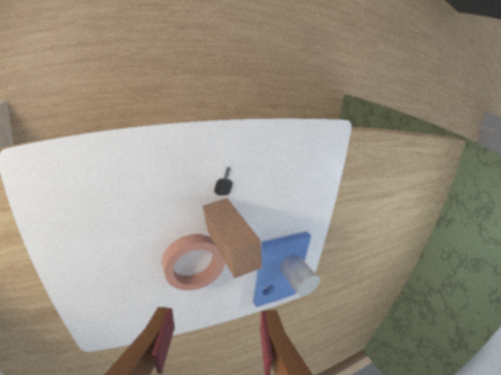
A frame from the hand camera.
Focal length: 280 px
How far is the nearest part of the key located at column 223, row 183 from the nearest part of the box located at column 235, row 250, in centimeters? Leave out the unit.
0.5
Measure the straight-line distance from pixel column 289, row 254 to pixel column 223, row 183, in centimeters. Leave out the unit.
21.5
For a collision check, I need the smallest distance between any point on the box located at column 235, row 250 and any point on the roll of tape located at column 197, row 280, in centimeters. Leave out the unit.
0.7
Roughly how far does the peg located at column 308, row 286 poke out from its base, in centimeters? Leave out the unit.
6.8
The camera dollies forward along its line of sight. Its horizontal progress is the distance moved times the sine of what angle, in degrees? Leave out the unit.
37
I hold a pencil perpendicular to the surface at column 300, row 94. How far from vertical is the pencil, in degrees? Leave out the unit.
0
